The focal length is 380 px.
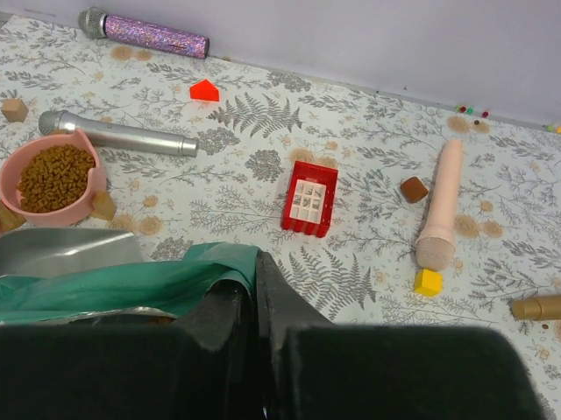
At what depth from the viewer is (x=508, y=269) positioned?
548 millimetres

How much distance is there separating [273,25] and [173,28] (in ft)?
0.608

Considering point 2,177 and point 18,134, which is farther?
point 18,134

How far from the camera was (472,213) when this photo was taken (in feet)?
1.925

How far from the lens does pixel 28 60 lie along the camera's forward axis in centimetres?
63.9

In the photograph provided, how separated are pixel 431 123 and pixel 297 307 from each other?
0.657 meters

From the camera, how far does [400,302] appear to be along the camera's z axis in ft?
1.653

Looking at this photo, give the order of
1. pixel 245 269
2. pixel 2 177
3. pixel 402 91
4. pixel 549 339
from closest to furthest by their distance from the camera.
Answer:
1. pixel 245 269
2. pixel 2 177
3. pixel 549 339
4. pixel 402 91

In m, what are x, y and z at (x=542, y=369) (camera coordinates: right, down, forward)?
(0.323, 0.198, 0.483)

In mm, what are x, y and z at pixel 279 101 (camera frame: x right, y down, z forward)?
(-3, -188, 656)

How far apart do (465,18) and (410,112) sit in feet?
0.519

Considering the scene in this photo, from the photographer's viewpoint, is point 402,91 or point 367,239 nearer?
point 367,239

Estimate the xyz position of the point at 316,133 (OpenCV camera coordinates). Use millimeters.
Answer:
(57, -126, 629)

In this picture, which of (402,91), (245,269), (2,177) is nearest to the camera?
(245,269)

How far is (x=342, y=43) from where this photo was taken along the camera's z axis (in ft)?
2.121

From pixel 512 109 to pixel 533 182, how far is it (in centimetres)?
15.4

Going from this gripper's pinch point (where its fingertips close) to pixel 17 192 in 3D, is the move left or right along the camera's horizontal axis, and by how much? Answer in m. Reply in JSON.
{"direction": "left", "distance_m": 0.343}

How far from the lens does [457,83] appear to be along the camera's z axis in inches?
26.64

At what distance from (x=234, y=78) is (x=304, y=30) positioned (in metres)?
0.143

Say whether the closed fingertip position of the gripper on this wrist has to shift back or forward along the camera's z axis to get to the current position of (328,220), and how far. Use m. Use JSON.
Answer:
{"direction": "forward", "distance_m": 0.372}

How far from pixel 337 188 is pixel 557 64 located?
398 millimetres

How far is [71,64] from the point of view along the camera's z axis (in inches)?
25.48

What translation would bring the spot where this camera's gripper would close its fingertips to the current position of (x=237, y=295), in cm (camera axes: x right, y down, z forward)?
(-0.1, 0.2, -5.0)

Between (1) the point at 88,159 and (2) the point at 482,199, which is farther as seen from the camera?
(2) the point at 482,199

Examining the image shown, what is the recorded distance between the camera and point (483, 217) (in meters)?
0.586

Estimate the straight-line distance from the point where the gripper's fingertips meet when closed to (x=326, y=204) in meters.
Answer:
0.411

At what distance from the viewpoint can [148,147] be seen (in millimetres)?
557
